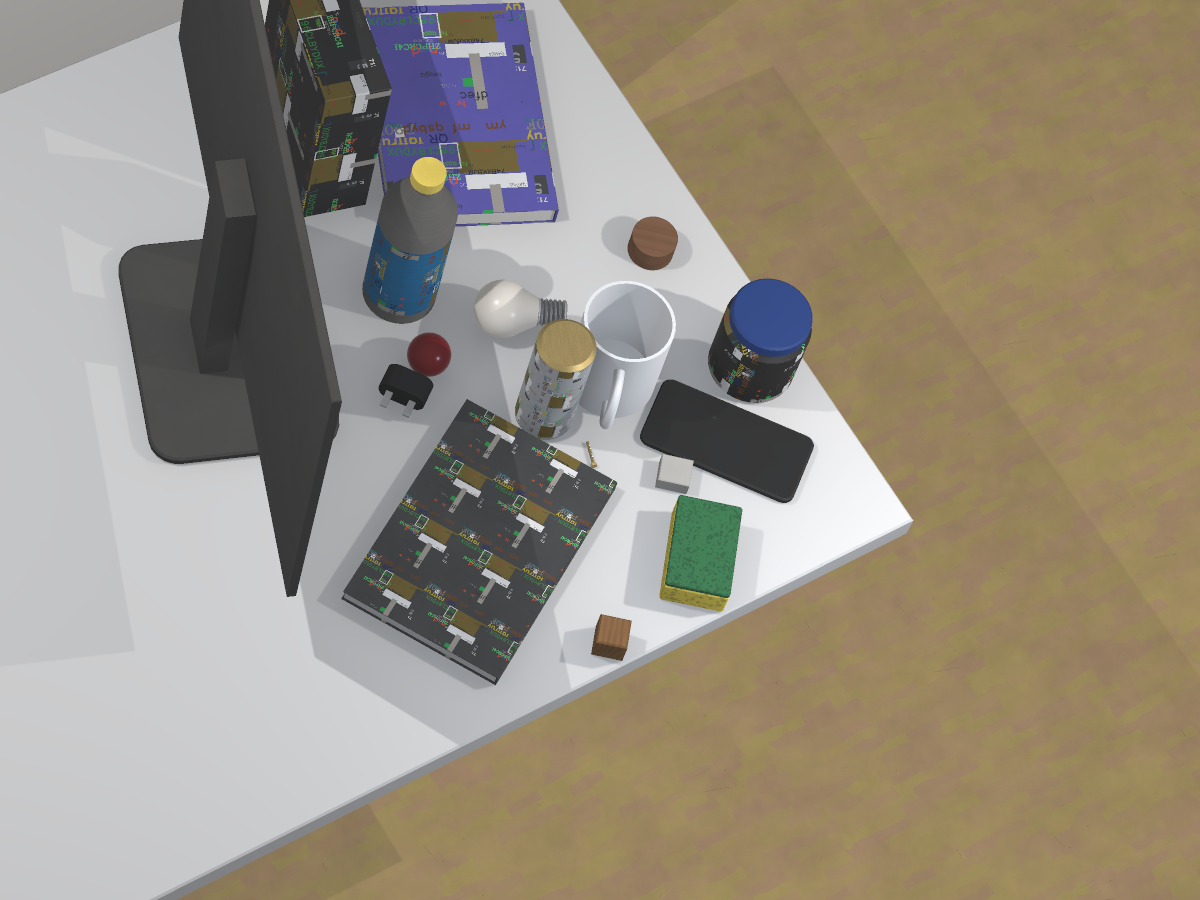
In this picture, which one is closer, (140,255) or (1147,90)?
(140,255)

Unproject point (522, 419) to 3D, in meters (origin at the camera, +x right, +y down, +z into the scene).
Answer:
(-0.069, -0.027, 3.499)

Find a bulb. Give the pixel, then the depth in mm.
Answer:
[513,309], 3515 mm

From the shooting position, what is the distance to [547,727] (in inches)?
170.72

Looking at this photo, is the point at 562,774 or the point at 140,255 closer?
the point at 140,255

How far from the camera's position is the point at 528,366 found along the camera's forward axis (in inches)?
135.78

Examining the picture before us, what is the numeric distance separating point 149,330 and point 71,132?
22.1cm

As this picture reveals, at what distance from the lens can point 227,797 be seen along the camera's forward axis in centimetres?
330.4

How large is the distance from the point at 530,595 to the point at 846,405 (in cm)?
123.3

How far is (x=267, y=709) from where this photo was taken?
3.348 metres

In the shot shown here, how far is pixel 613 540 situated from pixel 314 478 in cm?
43.3

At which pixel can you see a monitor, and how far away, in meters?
(238,291), 3.355 meters

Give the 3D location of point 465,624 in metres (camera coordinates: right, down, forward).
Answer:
(-0.116, 0.151, 3.400)

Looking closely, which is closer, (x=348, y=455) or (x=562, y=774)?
(x=348, y=455)

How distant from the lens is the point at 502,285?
3522 millimetres

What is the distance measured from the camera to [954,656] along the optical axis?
446.3cm

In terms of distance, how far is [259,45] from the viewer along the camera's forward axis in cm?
315.1

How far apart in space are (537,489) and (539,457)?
32 millimetres

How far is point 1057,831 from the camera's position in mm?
4383
